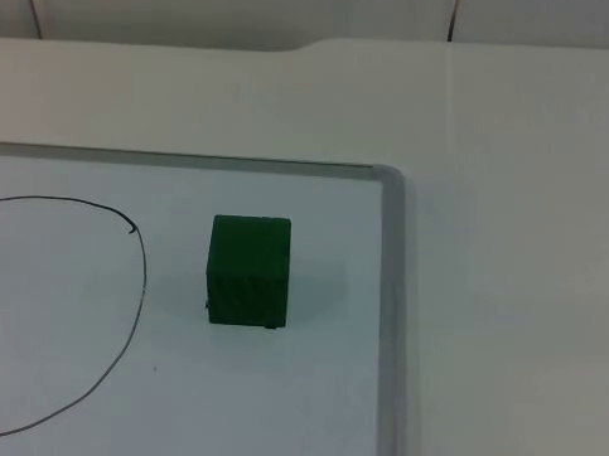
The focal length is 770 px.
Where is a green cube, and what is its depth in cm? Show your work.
Location: (249, 256)
Endpoints: (245, 325), (250, 217)
Apparent size = sqrt((250 - 245)^2 + (325 - 217)^2) = 108 px
Real size: about 6.8 cm
Distance from the camera = focal length * real size / apparent size = 770 * 6.8 / 108 = 48.5 cm
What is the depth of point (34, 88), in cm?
67.3
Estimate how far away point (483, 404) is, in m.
0.450
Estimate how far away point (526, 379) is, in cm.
46.2
